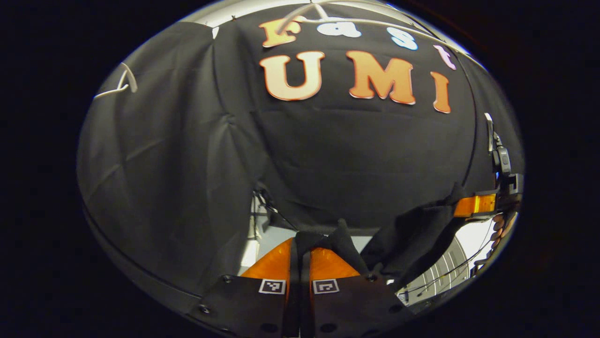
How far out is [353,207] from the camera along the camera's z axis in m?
0.997

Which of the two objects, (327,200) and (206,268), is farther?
(327,200)

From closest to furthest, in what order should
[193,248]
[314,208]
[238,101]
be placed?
[193,248], [238,101], [314,208]

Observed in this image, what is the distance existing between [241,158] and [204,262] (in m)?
0.670

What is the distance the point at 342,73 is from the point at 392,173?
0.697 m

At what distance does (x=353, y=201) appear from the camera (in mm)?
965

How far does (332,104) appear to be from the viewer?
63.8 cm

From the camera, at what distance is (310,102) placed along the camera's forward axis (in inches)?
25.15

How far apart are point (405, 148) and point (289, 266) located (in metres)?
0.887

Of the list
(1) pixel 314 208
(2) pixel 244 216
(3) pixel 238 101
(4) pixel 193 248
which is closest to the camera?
(4) pixel 193 248

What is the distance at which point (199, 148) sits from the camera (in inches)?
22.06

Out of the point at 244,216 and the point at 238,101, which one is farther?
the point at 244,216

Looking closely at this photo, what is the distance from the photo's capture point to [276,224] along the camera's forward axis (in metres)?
1.081

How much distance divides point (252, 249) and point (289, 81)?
3.679 feet

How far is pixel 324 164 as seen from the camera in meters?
0.828

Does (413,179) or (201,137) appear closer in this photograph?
(201,137)

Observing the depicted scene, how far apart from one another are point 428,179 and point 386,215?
486mm

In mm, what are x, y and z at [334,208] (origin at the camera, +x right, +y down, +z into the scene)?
(247, 303, 1018)

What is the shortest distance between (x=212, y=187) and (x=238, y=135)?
1.072 ft

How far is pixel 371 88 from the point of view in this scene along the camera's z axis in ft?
1.823

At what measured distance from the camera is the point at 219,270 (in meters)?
0.560

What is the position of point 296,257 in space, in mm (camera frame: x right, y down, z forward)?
(-3, 74, 96)

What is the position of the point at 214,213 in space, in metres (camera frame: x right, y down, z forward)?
(-0.418, 0.236, 0.628)
